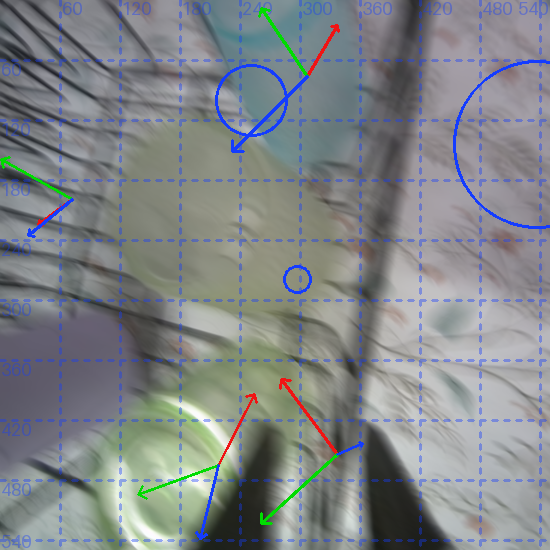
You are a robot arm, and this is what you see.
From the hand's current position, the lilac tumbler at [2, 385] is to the left.
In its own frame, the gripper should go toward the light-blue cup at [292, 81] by 10 mm left and 96 mm up.
